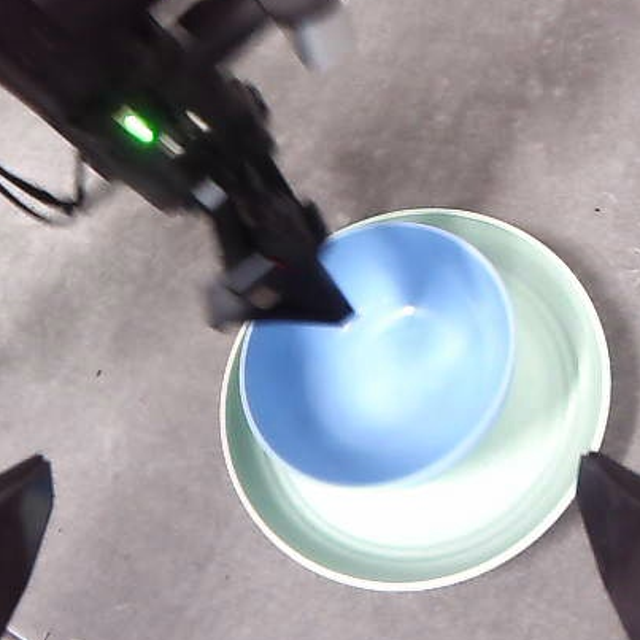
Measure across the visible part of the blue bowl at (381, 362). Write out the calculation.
True size: about 13.3 cm
Edge pixels: (289, 464), (481, 255)
Size in pixels = sqrt((481 - 289)^2 + (464 - 255)^2) = 284 px
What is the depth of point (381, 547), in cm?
34.9
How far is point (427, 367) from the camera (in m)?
0.378
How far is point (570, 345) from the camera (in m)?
0.348
